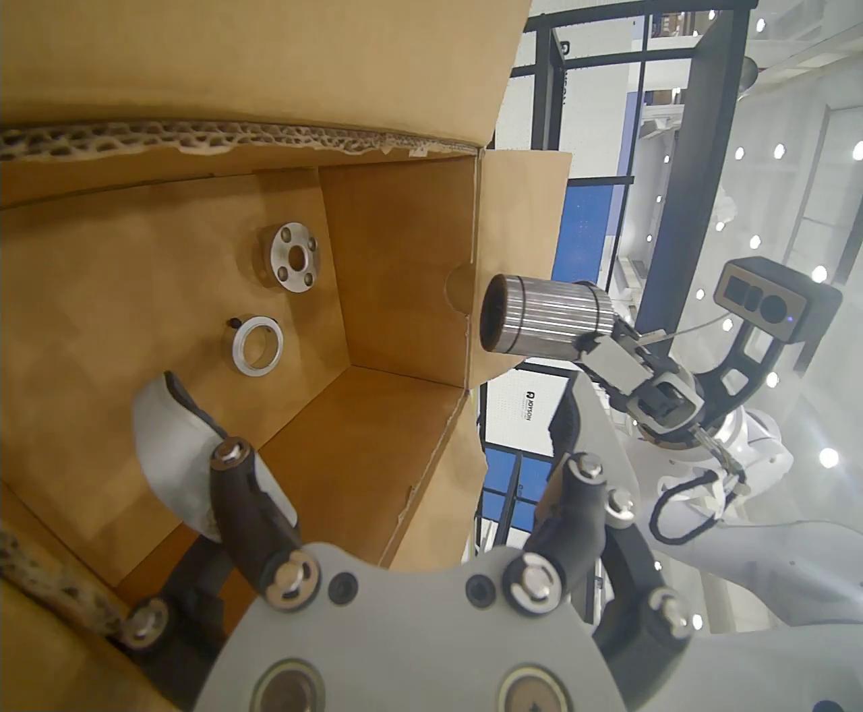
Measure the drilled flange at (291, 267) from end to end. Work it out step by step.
Physical span ~ 5.4 cm
Edges: (291, 222), (291, 292)
Apparent span = 292 - 222 = 70 px
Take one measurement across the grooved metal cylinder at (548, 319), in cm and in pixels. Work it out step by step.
Physical span ~ 4.9 cm
Edges: (545, 358), (552, 281)
Apparent span = sqrt((552 - 545)**2 + (358 - 281)**2) = 77 px
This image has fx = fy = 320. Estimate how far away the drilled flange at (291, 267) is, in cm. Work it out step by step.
Depth = focal length * physical span / apparent span = 320 * 5.4 / 70 = 24.7 cm
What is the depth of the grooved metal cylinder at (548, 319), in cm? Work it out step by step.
Depth = focal length * physical span / apparent span = 320 * 4.9 / 77 = 20.4 cm
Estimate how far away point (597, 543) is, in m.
0.067
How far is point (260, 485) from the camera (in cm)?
7.7
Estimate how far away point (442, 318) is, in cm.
32.3
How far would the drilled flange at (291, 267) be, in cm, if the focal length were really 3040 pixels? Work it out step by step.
Depth = focal length * physical span / apparent span = 3040 * 5.4 / 70 = 234.5 cm
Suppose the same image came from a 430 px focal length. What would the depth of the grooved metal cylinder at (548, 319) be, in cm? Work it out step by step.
Depth = focal length * physical span / apparent span = 430 * 4.9 / 77 = 27.4 cm
